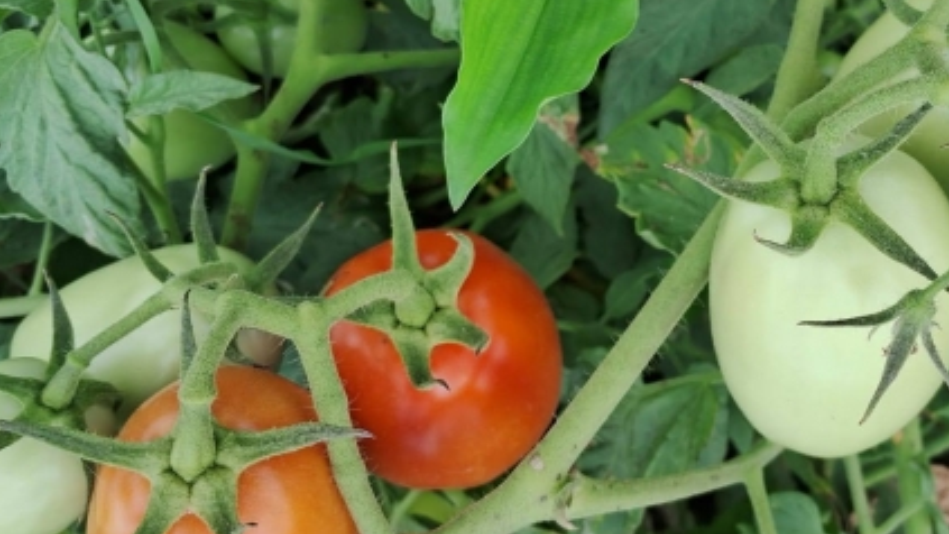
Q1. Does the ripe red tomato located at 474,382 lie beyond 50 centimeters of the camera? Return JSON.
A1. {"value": false}

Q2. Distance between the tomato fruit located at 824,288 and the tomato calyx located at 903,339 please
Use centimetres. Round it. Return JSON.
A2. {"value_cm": 3}

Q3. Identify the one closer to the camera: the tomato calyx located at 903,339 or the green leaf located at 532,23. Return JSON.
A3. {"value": "tomato calyx"}

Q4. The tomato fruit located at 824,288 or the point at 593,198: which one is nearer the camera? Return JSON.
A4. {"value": "tomato fruit located at 824,288"}

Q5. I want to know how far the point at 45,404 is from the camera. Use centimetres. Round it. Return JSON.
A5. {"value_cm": 37}

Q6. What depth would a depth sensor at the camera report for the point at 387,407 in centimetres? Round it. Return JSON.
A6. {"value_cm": 39}

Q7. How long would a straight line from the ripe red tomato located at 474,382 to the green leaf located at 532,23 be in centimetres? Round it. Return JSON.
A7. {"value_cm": 8}

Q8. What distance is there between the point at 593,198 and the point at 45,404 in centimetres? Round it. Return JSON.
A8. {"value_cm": 18}

